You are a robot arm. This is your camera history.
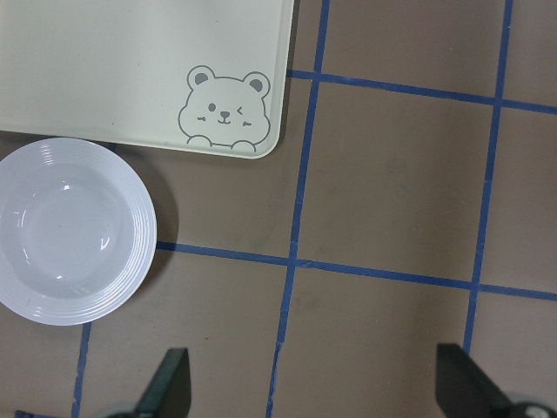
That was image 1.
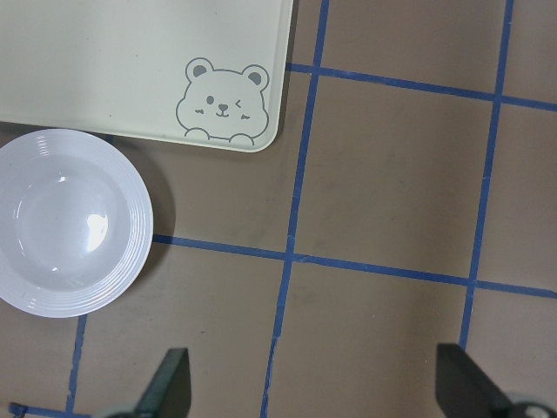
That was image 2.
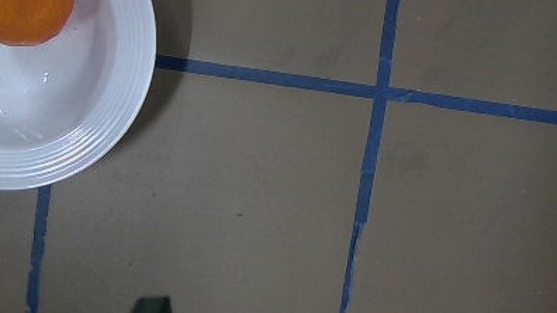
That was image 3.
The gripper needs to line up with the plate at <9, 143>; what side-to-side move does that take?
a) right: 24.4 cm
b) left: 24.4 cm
b

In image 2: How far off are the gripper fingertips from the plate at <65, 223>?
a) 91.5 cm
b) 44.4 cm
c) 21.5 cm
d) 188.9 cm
b

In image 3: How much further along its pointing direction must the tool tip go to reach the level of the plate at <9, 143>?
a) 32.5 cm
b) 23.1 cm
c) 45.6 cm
a

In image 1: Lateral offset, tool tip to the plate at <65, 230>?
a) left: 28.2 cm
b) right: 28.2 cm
a

